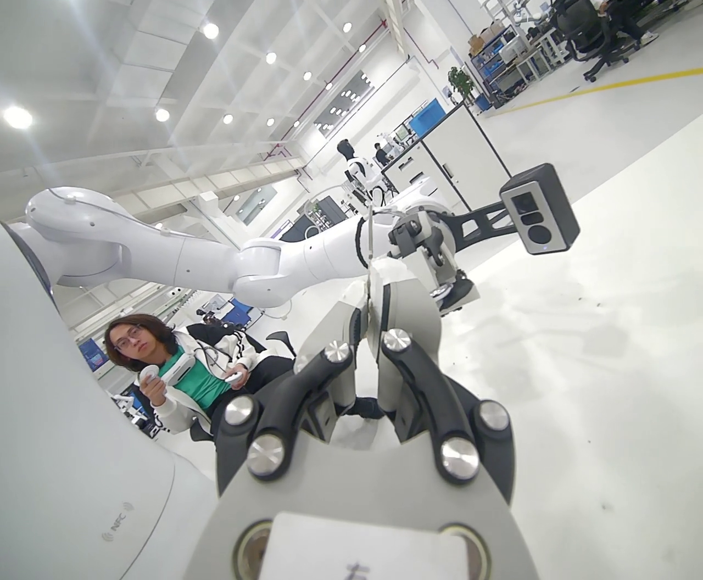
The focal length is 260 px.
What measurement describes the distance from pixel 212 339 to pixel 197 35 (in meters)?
3.581

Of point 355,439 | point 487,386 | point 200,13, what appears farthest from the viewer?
point 200,13

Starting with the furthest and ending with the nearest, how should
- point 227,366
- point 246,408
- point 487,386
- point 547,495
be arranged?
point 227,366, point 487,386, point 547,495, point 246,408

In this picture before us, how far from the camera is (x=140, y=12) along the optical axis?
7.309 feet

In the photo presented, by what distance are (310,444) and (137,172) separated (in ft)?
16.977

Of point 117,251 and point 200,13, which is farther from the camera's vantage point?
point 200,13

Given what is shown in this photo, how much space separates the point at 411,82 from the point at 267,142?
311.2cm

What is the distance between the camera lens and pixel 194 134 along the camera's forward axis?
4117 mm

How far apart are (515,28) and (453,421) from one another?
5597 mm

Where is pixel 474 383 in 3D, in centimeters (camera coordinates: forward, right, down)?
(32.2, 15.0, 13.3)

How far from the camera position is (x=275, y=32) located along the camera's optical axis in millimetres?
3625

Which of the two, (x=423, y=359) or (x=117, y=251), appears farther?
(x=117, y=251)

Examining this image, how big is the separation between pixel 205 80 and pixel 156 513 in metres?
4.684

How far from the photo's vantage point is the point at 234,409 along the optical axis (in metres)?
0.072

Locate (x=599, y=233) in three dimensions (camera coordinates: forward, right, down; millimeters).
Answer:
(345, 334, -57)

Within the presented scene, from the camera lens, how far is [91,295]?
4.019 meters

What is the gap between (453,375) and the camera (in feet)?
1.174

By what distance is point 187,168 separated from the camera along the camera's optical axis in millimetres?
4495

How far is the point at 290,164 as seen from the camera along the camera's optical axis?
218.66 inches

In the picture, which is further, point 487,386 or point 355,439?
point 355,439

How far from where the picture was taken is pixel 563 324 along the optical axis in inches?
11.44

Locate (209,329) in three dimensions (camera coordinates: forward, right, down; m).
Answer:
(1.583, -0.881, 0.326)

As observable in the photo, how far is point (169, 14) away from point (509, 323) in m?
4.044
